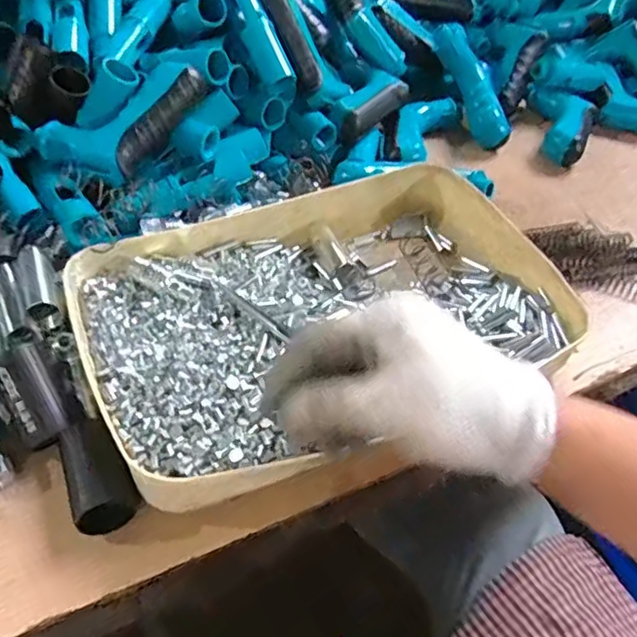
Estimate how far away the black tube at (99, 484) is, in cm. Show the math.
Endpoints: (69, 426), (117, 529)
True size ≈ 6.7 cm
Apparent size = sqrt((117 - 69)^2 + (529 - 426)^2) = 114 px
Focal length ≈ 630 px
Distance from the camera = focal length * true size / apparent size = 630 * 6.7 / 114 = 37.0 cm
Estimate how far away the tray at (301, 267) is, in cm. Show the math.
Endpoints: (99, 409), (544, 253)
True size ≈ 34.8 cm
Apparent size = sqrt((544 - 99)^2 + (409 - 253)^2) = 472 px
Distance from the camera = focal length * true size / apparent size = 630 * 34.8 / 472 = 46.4 cm
